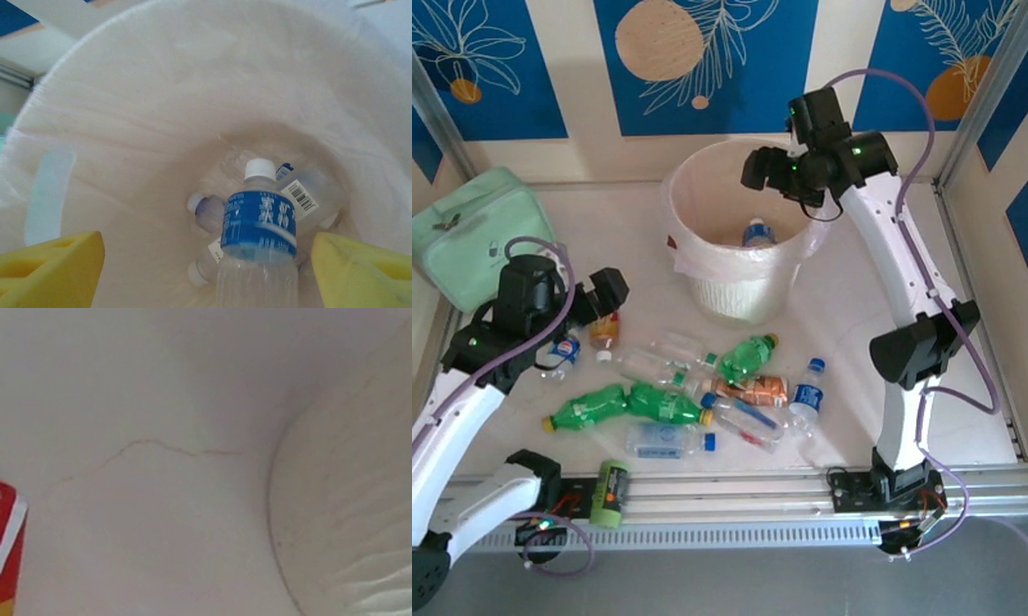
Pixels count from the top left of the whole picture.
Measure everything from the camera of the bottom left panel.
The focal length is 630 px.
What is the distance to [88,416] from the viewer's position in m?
0.37

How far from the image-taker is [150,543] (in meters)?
0.36

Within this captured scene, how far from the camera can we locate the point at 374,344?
51.2cm

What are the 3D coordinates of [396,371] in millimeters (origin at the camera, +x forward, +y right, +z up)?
(307, 93, 44)

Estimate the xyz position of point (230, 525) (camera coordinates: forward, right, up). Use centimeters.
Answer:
(38.9, 1.5, -3.9)

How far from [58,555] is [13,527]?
0.203 ft

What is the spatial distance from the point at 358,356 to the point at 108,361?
20.8 cm

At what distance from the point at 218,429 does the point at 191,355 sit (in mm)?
52

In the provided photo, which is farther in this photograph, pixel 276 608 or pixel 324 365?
pixel 324 365

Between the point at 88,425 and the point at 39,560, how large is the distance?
84mm

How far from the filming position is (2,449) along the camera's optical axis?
0.34m

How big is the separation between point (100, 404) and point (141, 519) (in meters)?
0.07

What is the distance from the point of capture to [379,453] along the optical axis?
0.31m

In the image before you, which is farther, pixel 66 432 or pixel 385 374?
pixel 66 432

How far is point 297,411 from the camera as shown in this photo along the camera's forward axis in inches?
17.61

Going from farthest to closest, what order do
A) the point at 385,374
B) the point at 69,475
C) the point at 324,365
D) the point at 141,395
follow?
the point at 324,365 → the point at 141,395 → the point at 69,475 → the point at 385,374

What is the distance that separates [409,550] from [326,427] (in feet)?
0.32

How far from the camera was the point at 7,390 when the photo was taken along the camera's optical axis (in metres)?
0.36

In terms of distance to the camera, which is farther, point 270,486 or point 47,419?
point 270,486

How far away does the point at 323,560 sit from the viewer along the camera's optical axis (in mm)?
353

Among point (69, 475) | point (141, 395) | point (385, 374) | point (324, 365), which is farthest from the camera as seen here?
point (324, 365)

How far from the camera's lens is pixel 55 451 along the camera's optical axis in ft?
1.17

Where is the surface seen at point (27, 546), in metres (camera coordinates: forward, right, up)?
(0.330, -0.091, -0.044)
